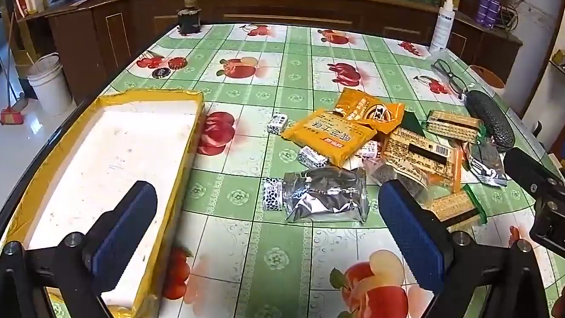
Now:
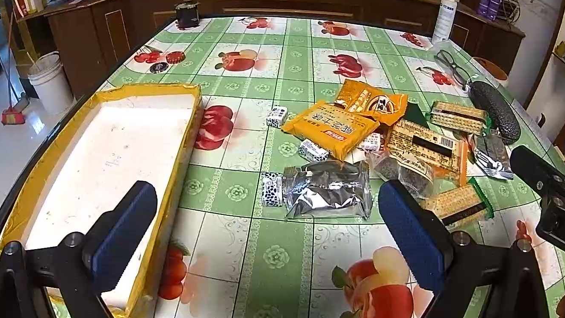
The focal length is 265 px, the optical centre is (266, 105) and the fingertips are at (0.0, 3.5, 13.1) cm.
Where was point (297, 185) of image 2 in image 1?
[296, 190]
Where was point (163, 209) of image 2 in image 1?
[168, 212]
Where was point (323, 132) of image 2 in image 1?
[322, 139]
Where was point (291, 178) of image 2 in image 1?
[291, 183]
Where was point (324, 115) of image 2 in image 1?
[323, 123]
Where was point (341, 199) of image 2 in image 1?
[339, 204]
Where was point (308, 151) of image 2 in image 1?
[308, 158]
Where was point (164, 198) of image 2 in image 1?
[169, 202]
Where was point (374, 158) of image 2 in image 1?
[371, 165]
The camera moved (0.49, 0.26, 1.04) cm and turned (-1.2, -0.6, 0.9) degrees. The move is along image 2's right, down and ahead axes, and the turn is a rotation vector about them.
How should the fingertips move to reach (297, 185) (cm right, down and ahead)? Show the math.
Match in image 1: (296, 190)
Lens distortion: small
With the camera's turn undone = (296, 190) rotated by (1.2, 0.6, -0.9) degrees = (300, 184)
Parallax in x = 300 - 297 = 3 px, too small to triangulate
Estimated depth ≈ 25.0 cm
Right of the camera ≈ 3.0 cm
Down from the camera ≈ 7.8 cm
From the fingertips = (right, down, depth) - fingertips = (3.0, 7.8, 25.0) - (0.0, 3.5, 13.1) = (3.0, 4.3, 11.9) cm
Between the fingers? no
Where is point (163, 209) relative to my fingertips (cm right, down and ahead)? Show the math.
Match in image 1: (168, 212)
Lens distortion: large, but it mostly cancels out here
With the camera's turn undone = (168, 212) rotated by (1.2, 0.6, -0.9) degrees = (174, 207)
Parallax in x = 174 - 163 = 11 px
Pixels from centre = 174 - 266 = -92 px
Depth = (focal length × move right - pixels from centre × move ahead) / parallax = (265 × 0.49 - (-92) × 1.04) / 11 = (129.85 - (-95.68)) / 11 = 225.53 / 11 = 20.5 cm
Right of the camera ≈ -9.0 cm
Down from the camera ≈ 9.1 cm
From the fingertips = (right, down, depth) - fingertips = (-9.0, 9.1, 20.5) - (0.0, 3.5, 13.1) = (-9.0, 5.6, 7.4) cm
Between the fingers? no
